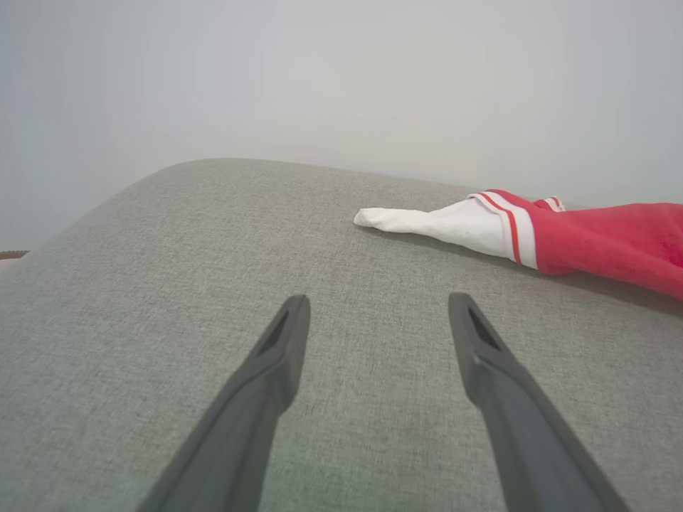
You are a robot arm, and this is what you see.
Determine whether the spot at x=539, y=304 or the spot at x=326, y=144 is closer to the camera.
the spot at x=539, y=304

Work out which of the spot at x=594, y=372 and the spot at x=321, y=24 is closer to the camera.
the spot at x=594, y=372

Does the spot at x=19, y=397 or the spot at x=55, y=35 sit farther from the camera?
the spot at x=55, y=35

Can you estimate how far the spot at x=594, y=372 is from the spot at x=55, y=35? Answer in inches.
32.6 in

